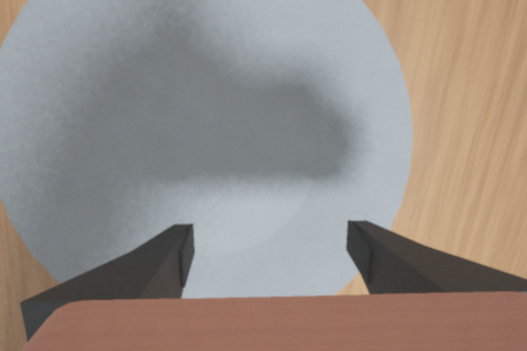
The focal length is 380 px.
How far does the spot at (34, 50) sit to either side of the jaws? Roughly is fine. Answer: left by 5 in
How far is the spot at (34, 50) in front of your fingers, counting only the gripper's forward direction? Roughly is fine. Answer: 2 in
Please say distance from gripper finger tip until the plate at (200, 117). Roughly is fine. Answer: 3 in
